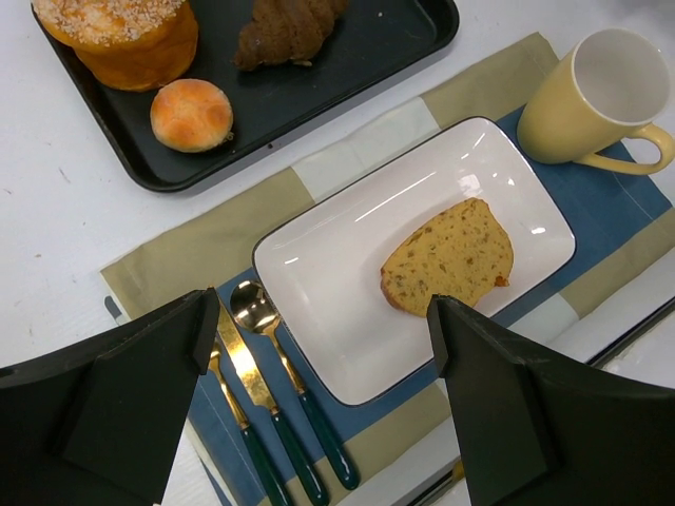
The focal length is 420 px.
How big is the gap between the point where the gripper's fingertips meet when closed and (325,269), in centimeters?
18.9

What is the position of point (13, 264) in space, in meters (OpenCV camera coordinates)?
(-0.266, 0.006, 0.336)

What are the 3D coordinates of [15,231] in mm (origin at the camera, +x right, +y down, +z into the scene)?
(-268, -21, 341)

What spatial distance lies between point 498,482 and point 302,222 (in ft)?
0.871

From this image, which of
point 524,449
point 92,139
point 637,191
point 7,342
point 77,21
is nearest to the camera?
point 524,449

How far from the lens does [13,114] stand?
360 millimetres

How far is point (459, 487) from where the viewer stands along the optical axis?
1.095 ft

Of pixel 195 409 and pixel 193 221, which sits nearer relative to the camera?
pixel 195 409

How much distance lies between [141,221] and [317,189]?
0.153m

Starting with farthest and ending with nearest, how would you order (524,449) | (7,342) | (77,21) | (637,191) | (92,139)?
(637,191)
(92,139)
(7,342)
(77,21)
(524,449)

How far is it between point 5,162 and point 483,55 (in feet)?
1.484

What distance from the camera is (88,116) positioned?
0.365m

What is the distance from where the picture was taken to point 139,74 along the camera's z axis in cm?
35.1

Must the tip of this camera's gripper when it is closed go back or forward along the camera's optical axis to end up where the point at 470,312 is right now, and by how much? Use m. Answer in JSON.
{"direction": "back", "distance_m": 0.025}

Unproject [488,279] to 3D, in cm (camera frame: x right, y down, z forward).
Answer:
(12.2, 1.9, 33.4)

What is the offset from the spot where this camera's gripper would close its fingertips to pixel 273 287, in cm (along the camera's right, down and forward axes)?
(-4.4, 0.7, 17.6)

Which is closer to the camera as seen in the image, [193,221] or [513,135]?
[193,221]

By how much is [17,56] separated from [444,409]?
0.487 metres

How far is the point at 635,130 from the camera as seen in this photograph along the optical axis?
0.303 meters

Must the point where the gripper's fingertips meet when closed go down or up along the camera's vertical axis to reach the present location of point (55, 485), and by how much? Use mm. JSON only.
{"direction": "down", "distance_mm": 24}

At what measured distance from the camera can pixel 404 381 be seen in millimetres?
341

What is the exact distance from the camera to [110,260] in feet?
1.125

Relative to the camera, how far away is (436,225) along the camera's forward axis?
0.341 meters

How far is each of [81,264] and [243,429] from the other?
190 mm

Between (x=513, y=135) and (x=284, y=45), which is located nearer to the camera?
(x=284, y=45)

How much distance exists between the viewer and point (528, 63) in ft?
1.331

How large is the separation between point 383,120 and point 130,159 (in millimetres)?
222
